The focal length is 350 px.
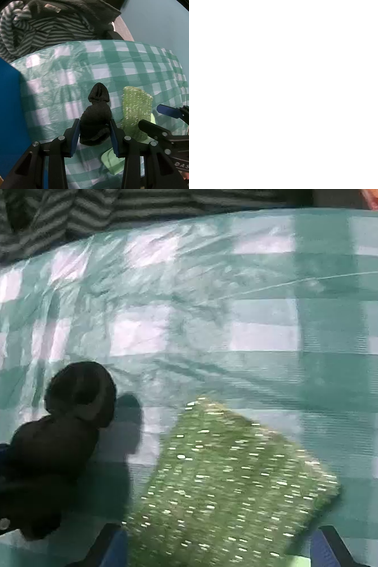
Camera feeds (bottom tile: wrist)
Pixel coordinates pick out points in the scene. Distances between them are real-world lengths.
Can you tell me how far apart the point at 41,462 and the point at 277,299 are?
141mm

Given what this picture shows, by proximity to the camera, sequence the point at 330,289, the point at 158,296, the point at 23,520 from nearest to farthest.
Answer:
the point at 23,520
the point at 330,289
the point at 158,296

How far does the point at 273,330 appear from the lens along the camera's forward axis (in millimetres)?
174

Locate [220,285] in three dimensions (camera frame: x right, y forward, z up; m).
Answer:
(0.017, 0.192, 0.052)

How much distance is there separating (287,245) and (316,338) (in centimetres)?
6.2

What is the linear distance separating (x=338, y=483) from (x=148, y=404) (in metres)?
0.10

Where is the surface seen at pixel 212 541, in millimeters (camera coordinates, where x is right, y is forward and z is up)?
(9, 136, -69)

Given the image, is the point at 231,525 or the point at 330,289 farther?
the point at 330,289

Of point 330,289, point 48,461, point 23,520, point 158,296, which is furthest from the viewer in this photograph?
point 158,296

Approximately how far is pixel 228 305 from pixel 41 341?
12.9 cm

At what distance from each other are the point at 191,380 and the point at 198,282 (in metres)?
0.06

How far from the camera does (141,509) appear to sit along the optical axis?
15.2 cm

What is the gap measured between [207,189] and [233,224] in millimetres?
211

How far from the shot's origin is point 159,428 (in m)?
0.18

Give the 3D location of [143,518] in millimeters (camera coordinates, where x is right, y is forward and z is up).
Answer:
(-22, 150, -63)

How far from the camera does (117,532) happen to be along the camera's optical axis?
104 millimetres

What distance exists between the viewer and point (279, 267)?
184mm

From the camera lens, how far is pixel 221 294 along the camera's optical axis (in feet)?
0.62

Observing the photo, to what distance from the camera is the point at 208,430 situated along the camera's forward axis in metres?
0.15

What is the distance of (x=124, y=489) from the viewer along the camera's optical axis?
0.570ft

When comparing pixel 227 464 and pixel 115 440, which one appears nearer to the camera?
pixel 227 464

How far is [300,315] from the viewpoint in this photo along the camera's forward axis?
0.17 metres
